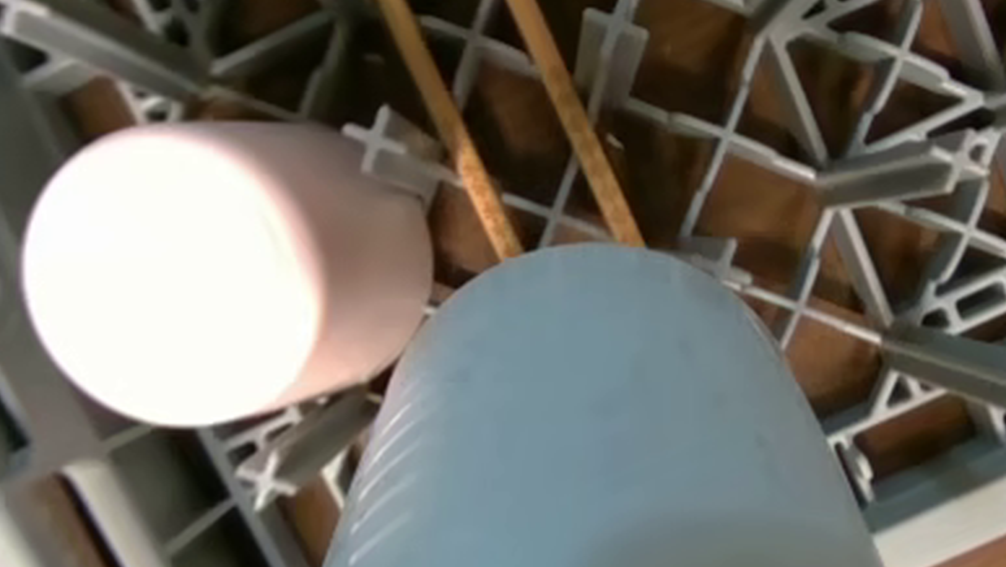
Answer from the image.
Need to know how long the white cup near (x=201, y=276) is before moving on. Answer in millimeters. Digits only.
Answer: 95
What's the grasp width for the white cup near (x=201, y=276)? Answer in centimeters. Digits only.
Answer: 5.6
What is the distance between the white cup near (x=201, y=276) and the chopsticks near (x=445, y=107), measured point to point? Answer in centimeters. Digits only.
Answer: 10.1
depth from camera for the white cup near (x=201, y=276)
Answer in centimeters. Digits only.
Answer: 15.5
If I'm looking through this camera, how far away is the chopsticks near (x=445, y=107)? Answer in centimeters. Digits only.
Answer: 23.2
